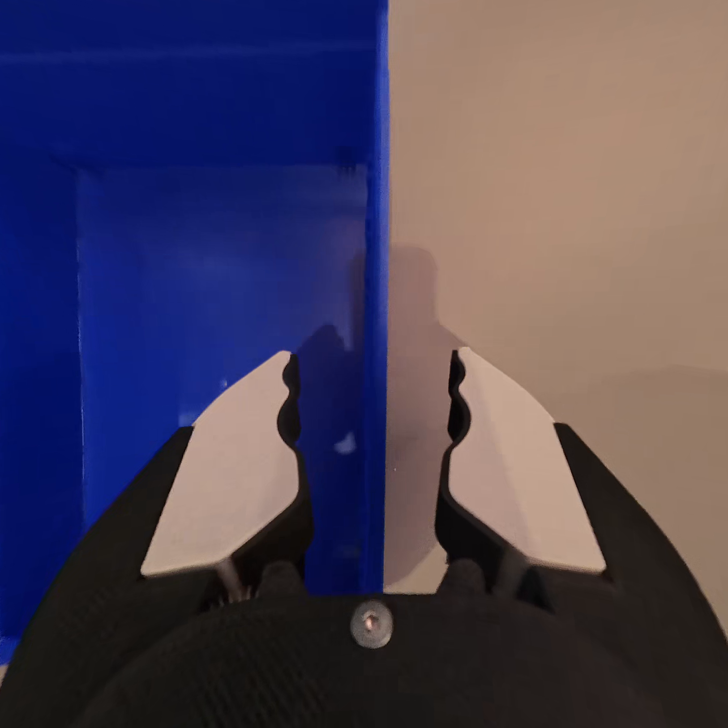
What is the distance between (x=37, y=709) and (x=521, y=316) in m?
0.221

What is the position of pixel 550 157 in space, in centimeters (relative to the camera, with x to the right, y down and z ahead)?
(10.7, -11.7, 20.4)

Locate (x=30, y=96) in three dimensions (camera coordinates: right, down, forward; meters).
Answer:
(-0.149, -0.120, 0.171)

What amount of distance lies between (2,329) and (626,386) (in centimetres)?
34.0

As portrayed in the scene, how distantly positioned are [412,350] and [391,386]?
2.5 cm

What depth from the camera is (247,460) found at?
0.082 metres

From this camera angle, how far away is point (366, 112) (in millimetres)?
172

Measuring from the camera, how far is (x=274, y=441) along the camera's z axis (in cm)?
8.8

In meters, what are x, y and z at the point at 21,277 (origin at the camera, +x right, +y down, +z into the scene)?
(-0.185, -0.046, 0.204)

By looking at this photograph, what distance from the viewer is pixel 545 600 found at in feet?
0.179

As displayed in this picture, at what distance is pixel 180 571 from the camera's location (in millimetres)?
61

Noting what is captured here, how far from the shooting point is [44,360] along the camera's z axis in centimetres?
21.5

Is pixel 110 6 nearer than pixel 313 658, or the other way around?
pixel 313 658

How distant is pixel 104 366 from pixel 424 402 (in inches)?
7.91

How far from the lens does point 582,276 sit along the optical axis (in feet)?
0.667

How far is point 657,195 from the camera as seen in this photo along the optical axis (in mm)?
198

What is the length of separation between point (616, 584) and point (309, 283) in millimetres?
197

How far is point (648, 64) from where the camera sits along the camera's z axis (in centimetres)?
19.8

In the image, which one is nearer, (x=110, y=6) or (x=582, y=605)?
(x=582, y=605)

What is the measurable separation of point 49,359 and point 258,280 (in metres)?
0.129
